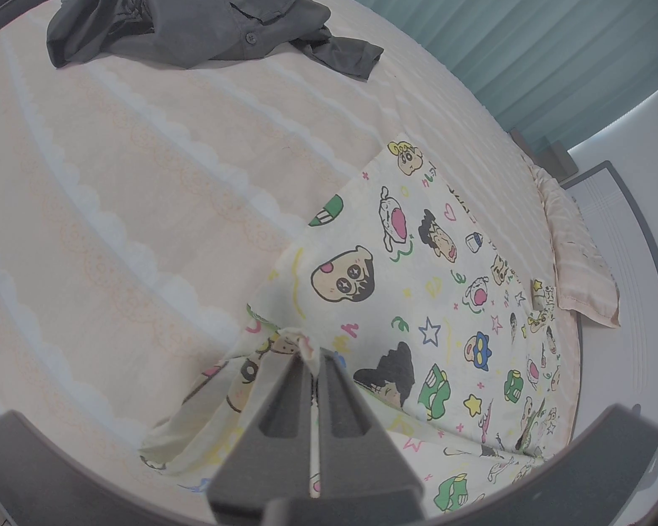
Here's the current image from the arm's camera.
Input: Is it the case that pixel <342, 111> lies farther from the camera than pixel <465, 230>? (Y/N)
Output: N
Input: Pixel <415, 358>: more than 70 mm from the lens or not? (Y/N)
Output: Y
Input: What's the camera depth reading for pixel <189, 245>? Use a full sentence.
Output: Pixel <189, 245> is at a depth of 108 mm.
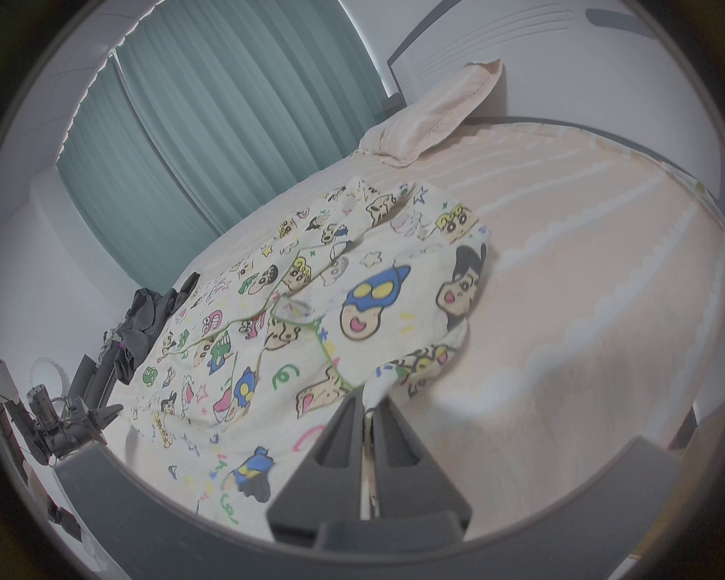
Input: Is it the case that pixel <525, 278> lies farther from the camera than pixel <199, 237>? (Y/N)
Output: N
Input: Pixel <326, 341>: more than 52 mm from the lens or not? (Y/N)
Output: Y
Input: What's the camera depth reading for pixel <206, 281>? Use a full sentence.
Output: Pixel <206, 281> is at a depth of 455 mm.
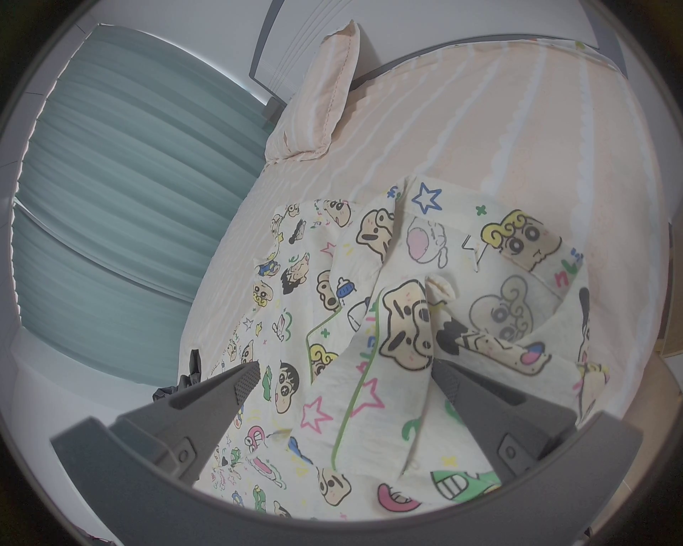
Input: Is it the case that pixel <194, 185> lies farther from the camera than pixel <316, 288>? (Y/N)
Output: Y
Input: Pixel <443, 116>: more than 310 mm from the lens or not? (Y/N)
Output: N
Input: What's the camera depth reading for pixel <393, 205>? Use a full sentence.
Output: Pixel <393, 205> is at a depth of 144 mm.
